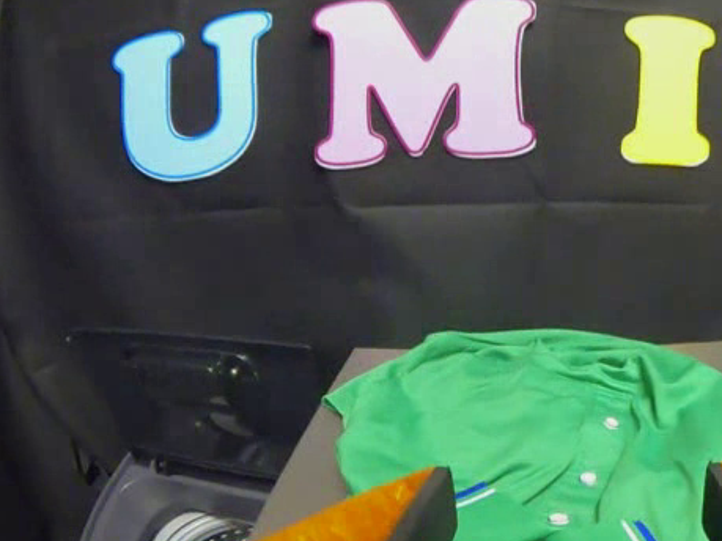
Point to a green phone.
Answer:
No green phone visible
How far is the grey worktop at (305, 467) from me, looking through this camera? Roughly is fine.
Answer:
349 millimeters
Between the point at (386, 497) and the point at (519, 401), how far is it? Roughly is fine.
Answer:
274 millimeters
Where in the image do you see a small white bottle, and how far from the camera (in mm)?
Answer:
Not found
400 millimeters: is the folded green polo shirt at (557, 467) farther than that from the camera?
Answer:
No
